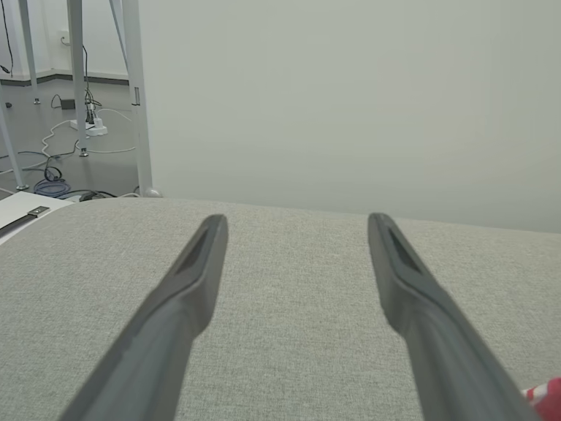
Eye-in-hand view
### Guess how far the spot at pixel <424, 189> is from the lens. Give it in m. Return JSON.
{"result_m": 0.697}

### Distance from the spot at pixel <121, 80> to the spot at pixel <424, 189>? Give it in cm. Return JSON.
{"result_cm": 246.3}

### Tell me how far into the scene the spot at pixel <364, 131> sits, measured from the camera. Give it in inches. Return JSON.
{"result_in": 25.7}

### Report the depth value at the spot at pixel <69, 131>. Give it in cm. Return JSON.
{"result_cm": 181.3}

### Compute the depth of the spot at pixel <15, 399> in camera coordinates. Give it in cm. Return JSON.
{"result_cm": 23.0}

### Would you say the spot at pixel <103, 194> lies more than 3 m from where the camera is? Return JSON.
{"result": false}

